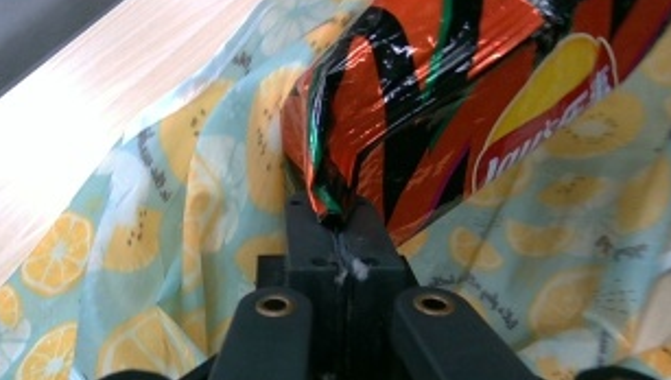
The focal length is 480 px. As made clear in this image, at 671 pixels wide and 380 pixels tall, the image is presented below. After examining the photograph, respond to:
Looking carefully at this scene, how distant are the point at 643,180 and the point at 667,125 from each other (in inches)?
1.39

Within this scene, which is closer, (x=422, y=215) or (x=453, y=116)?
(x=453, y=116)

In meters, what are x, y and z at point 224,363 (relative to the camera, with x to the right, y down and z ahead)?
(-0.015, 0.023, 0.060)

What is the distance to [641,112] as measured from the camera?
10.35 inches

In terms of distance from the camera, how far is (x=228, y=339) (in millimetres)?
65

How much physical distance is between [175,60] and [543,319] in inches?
12.83

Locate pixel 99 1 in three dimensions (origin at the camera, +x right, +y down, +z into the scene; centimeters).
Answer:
(-88.2, -70.7, 168.9)

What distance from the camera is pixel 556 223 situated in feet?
0.796

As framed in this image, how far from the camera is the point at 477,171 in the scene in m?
0.137

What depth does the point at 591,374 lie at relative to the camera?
0.065 meters

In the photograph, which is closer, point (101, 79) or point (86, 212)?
point (86, 212)

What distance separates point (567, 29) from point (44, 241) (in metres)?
0.289

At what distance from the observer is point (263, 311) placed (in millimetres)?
73

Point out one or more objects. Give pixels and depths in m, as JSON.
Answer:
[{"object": "packet", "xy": [488, 53], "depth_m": 0.108}]

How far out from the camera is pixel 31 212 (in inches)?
12.29

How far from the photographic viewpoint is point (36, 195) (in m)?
0.321

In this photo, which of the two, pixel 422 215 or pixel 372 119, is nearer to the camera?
pixel 372 119

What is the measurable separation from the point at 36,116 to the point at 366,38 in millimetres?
368
